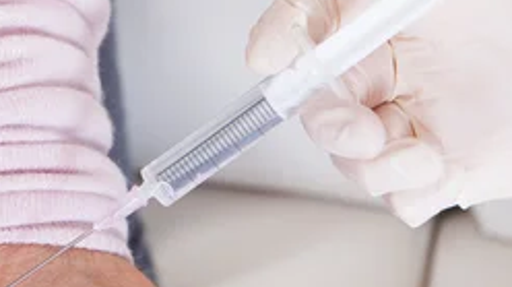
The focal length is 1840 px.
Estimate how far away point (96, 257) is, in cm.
56.3
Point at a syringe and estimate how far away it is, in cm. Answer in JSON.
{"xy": [279, 96], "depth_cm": 54.0}
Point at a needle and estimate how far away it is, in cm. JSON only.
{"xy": [40, 267], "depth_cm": 54.6}
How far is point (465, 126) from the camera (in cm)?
59.1
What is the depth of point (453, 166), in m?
0.586
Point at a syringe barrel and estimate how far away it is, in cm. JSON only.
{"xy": [213, 145], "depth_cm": 55.1}
